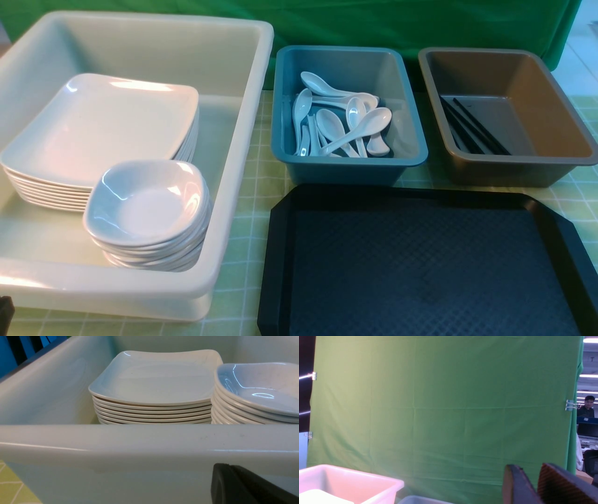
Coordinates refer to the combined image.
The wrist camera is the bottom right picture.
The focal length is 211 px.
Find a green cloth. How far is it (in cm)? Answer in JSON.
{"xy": [443, 406], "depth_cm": 71.6}
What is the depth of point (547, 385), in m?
0.61
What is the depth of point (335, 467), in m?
0.86
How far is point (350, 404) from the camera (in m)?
0.84
